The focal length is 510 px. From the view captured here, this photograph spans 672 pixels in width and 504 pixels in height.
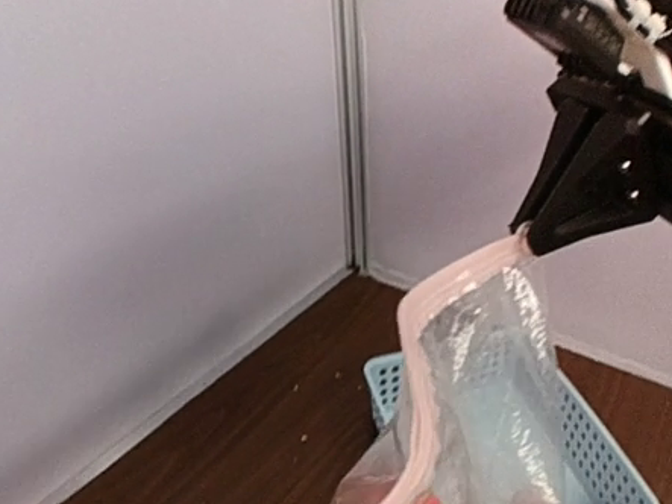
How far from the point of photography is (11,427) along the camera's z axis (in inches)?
17.78

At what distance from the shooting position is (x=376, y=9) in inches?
27.56

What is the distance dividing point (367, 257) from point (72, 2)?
63.4cm

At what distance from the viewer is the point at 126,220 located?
1.740 feet

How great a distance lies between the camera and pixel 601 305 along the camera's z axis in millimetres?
669

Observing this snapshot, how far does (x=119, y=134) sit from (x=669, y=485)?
28.50 inches

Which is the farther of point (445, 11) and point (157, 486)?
point (445, 11)

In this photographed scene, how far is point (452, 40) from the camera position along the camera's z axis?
2.131 ft

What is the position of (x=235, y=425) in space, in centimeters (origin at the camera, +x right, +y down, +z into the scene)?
(-12.2, 21.1, 58.8)

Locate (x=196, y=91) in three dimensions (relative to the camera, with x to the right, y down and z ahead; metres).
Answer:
(-0.161, -0.188, 0.562)

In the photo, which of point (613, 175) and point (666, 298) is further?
point (666, 298)

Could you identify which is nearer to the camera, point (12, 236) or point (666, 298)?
point (12, 236)

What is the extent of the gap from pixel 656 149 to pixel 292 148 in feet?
1.843

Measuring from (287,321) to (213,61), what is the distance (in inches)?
15.54

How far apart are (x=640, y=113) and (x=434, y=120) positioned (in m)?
0.527

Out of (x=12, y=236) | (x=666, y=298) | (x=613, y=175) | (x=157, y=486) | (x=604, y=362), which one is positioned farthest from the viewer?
(x=604, y=362)

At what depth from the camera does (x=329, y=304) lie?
0.797 m

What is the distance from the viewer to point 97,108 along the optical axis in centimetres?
46.6

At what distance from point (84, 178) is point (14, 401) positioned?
0.815ft

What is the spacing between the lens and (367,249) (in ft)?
2.952

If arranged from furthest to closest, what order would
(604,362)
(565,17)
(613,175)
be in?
(604,362)
(613,175)
(565,17)

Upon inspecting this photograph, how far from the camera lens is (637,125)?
0.206m

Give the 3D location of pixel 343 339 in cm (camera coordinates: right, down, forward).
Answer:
(1.1, 12.5, 72.3)
